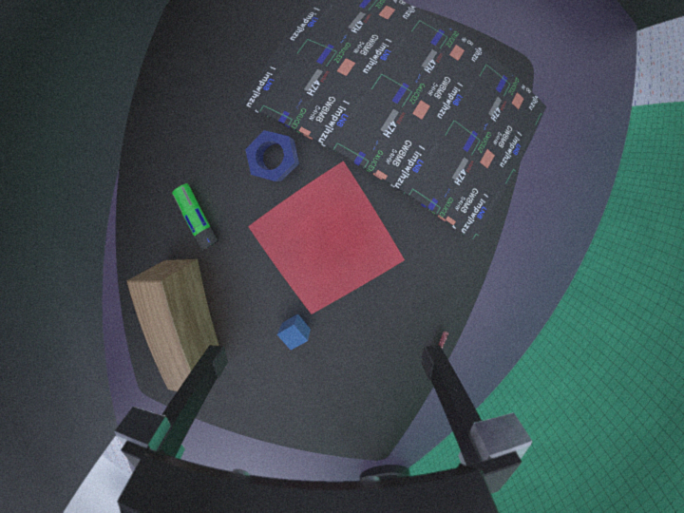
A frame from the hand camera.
1. From the tile seen at [327, 238], how far is the cube seen at [294, 332], in cm? A rough figure will do. Reply in plain English.
Straight-line distance, the tile seen at [327, 238] to the cube seen at [294, 332]: 9 cm.
2. Which has the larger distance to the camera, pixel [587, 394] or the battery seen at [194, 217]? Answer in a sentence.
In this photo, of pixel [587, 394] and the battery seen at [194, 217], the more distant one is pixel [587, 394].
3. Let me know how far beyond the nut seen at [258, 153] the cube seen at [294, 332] sits along the viewing direction. Report lengths in cm. A rough figure will do. Answer in a sentence.
Along the depth axis, the cube seen at [294, 332] lies beyond the nut seen at [258, 153] by 4 cm.
4. nearer the camera? the book seen at [403, 104] or the tile seen at [327, 238]
Answer in a sentence.
Checking the book seen at [403, 104] against the tile seen at [327, 238], the one with less depth is the book.
5. Could you estimate how far the block seen at [173, 316] is from the camera, in cm? A rough figure will do. Answer in a sentence.
Judging by eye, the block seen at [173, 316] is 20 cm from the camera.
6. What distance separates the book seen at [403, 104] from the block seen at [173, 316], in cm? A rough figure will do. Answer in a sentence.
The distance separating the book seen at [403, 104] and the block seen at [173, 316] is roughly 26 cm.
7. need distance pixel [455, 28] to the nut seen at [258, 153]
Report lengths in cm. A rough figure will do. Answer in a sentence.
The distance separating pixel [455, 28] and the nut seen at [258, 153] is roughly 23 cm.
8. How far away does pixel [455, 28] sit from the point where this was shot, in cm? A rough figure will do. Answer in a sentence.
Looking through the camera, pixel [455, 28] is about 18 cm away.
